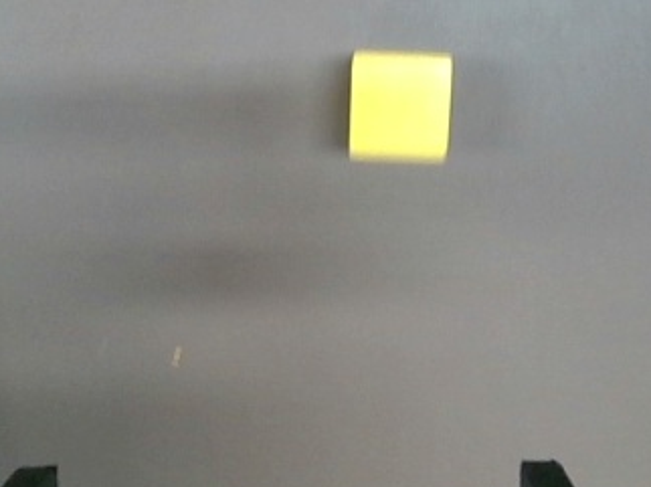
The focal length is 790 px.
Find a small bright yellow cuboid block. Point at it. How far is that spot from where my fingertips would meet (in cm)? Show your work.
Where the fingertips would meet: pixel (291, 477), depth ≈ 16.4 cm
Small bright yellow cuboid block: pixel (399, 87), depth ≈ 38.5 cm
Forward = object depth - fingertip depth = 38.5 - 16.4 = 22.1 cm
Right of the fingertips ≈ 3.9 cm
Down from the fingertips ≈ -11.1 cm
Straight-line distance = √(forward² + right² + down²) = √(22.1² + 3.9² + (-11.1)²) = 25.0 cm
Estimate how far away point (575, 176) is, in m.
0.436
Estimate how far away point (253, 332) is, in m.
0.462
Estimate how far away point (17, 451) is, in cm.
48.5
